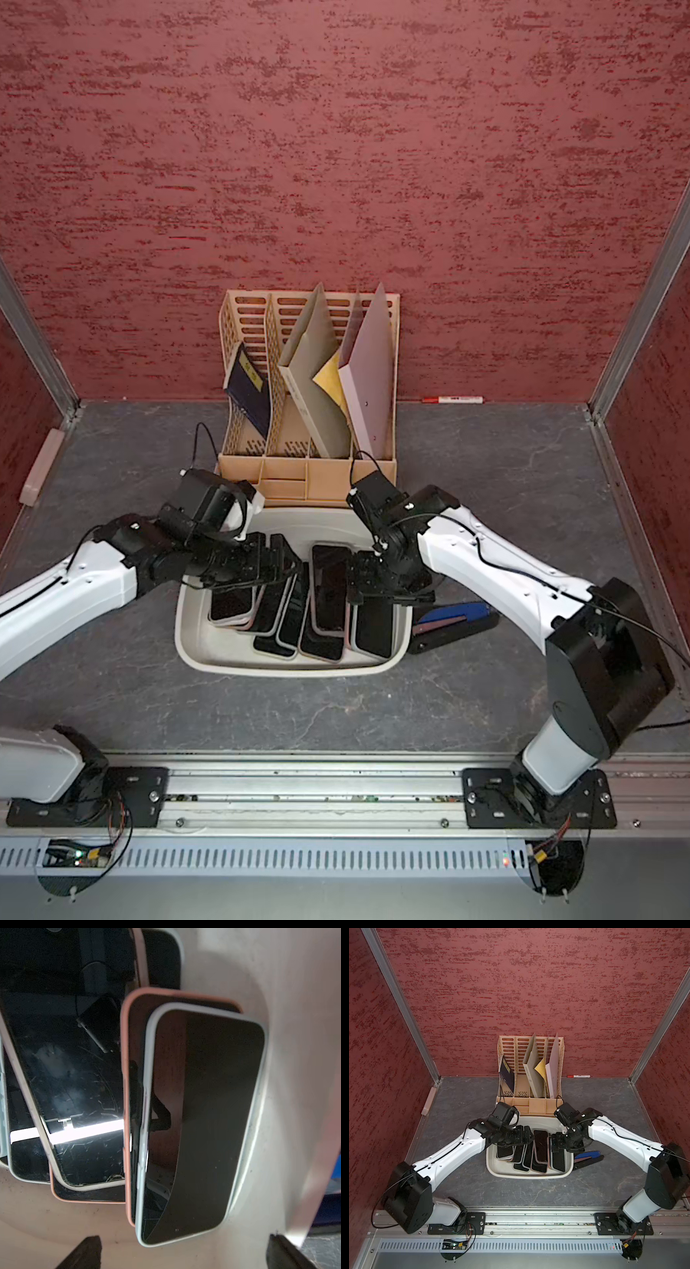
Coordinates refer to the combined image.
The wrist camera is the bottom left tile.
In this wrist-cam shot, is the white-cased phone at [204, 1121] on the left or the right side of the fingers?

Right.

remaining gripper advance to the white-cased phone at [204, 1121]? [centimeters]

7.2 cm.

